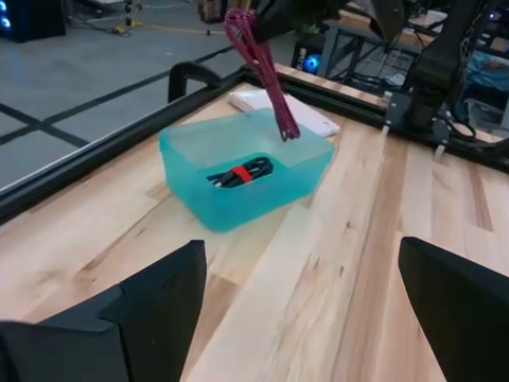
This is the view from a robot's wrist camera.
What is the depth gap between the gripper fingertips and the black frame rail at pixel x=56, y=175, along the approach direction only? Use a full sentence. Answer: In the gripper's forward direction, the gap from the tips to the black frame rail at pixel x=56, y=175 measures 0.251 meters.
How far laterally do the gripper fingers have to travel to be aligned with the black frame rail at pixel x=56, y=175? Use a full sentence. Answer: The arm's lateral step to align the jaws with the black frame rail at pixel x=56, y=175 is 0.240 meters left.
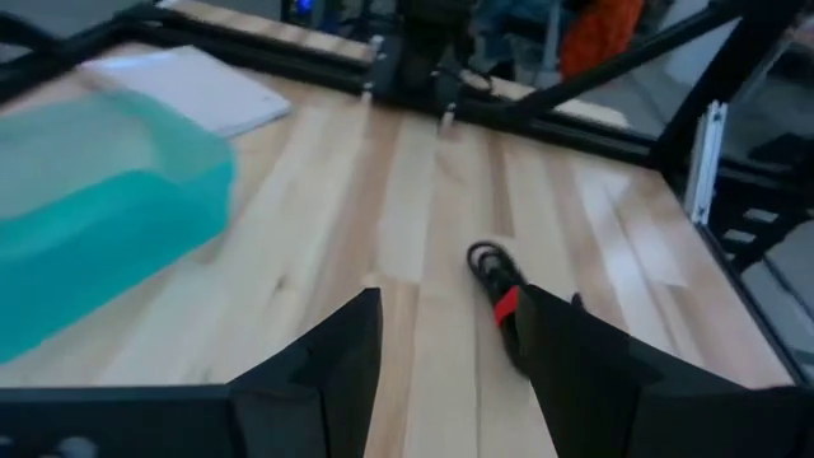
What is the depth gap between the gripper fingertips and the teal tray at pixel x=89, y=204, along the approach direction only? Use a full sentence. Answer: In the gripper's forward direction, the gap from the tips to the teal tray at pixel x=89, y=204 measures 0.198 meters.
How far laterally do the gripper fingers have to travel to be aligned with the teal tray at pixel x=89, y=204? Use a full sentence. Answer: The arm's lateral step to align the jaws with the teal tray at pixel x=89, y=204 is 0.253 meters left.
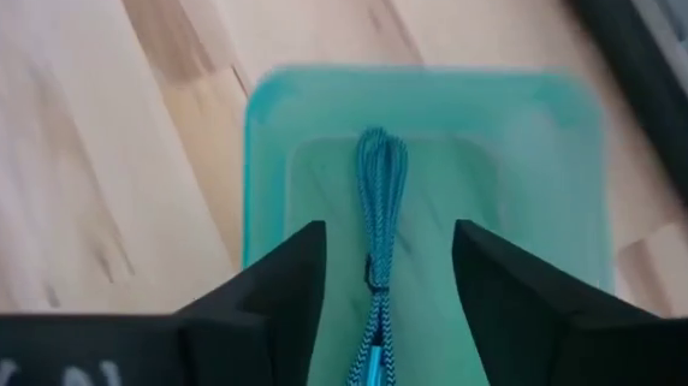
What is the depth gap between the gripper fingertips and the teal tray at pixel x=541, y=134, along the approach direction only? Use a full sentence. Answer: In the gripper's forward direction, the gap from the tips to the teal tray at pixel x=541, y=134 measures 0.101 meters.
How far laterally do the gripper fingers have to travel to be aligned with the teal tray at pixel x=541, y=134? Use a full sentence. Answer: The arm's lateral step to align the jaws with the teal tray at pixel x=541, y=134 is 0.087 meters right.
